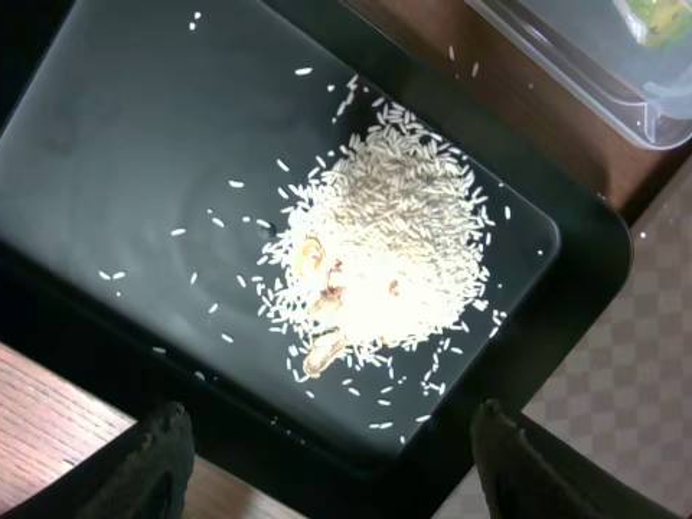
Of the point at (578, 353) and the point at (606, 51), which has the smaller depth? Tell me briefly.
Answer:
The point at (606, 51) is closer.
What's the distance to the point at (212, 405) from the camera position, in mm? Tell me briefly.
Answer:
229 millimetres from the camera.
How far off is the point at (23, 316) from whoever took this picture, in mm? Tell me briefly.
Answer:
The camera is 205 millimetres from the point at (23, 316).
